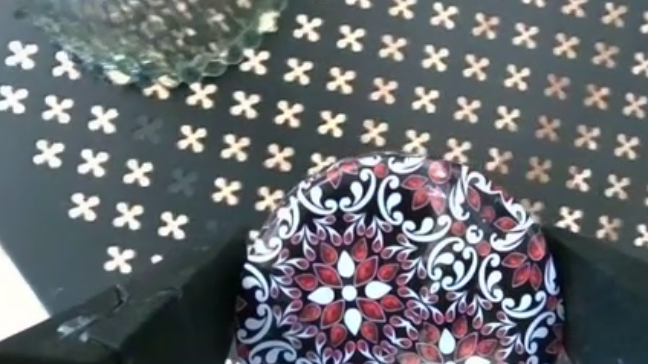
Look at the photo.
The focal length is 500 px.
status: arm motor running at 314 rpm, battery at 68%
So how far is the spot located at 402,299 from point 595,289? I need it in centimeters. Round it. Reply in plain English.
The estimated distance from point 595,289 to the spot located at 402,299 is 3 centimetres.

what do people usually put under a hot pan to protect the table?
a trivet

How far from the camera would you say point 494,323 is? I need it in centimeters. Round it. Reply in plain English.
The distance from the camera to point 494,323 comes out to 9 centimetres.

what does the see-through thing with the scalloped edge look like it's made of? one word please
glass

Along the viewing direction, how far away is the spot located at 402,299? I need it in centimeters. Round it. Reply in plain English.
Along the camera's viewing axis, the spot located at 402,299 is 9 centimetres out.

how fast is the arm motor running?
314 rpm

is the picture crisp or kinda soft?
a bit soft and blurry

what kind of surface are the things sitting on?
they're on a dark surface with rows of small cross-shaped cutouts.

